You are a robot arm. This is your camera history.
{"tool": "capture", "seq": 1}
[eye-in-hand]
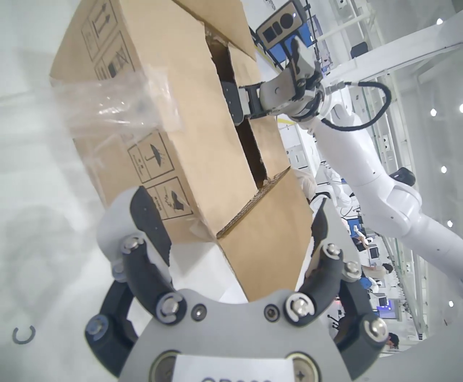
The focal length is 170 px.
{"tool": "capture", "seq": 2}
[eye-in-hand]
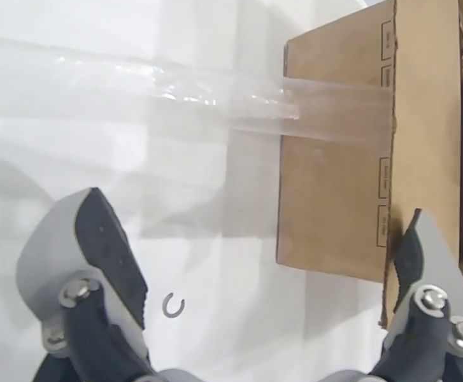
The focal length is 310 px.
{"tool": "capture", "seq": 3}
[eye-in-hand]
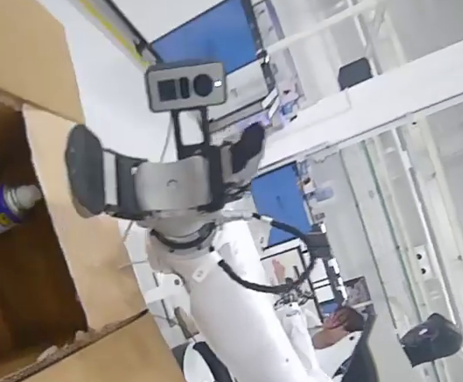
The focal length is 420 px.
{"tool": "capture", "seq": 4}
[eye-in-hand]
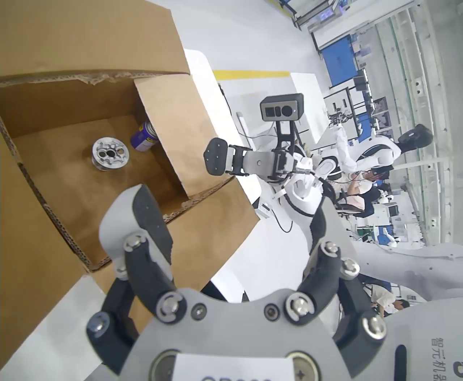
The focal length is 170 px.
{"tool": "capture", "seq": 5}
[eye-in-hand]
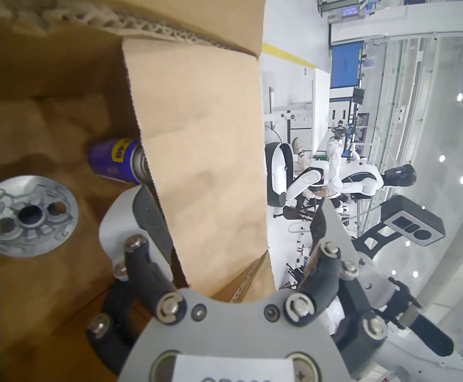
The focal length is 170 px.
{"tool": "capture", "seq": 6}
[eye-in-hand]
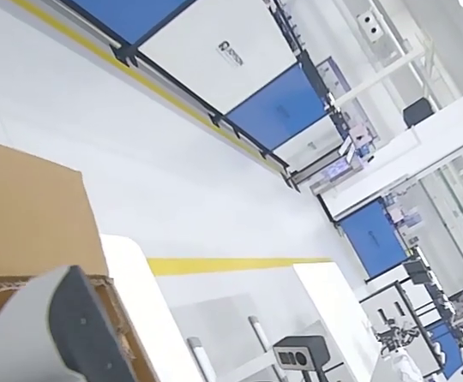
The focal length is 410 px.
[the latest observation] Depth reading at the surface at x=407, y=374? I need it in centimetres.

155.8cm.

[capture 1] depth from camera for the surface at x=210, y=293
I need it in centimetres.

32.7cm.

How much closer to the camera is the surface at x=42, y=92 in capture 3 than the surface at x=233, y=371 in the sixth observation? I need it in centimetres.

141.7cm.

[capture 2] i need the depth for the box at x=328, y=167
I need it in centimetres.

26.7cm.

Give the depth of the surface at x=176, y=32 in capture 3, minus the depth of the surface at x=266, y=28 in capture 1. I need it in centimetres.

403.9cm.

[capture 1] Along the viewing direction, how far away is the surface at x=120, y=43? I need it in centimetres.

11.9cm.

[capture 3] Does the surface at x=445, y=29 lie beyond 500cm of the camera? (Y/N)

Y.

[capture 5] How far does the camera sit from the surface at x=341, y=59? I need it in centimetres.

455.7cm.

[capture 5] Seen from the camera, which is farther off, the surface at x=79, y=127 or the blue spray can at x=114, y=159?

The surface at x=79, y=127.

